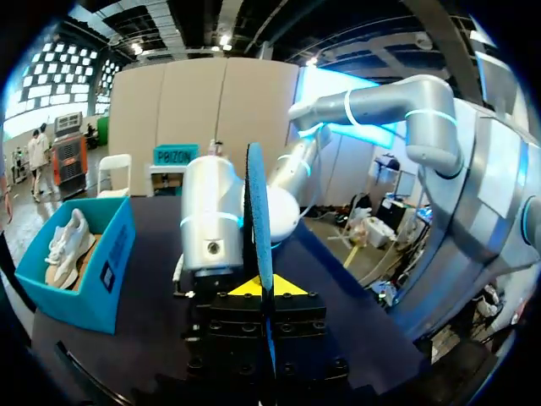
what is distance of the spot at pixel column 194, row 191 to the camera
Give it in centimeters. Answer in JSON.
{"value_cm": 26.0}
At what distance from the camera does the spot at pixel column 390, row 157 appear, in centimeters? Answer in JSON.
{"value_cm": 224.3}
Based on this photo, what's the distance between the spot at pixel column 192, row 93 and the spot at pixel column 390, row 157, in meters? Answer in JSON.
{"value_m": 2.885}
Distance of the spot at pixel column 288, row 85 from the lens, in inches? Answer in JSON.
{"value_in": 64.4}
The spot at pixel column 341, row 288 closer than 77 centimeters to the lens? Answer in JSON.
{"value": true}
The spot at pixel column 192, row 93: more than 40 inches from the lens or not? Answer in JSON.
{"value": true}
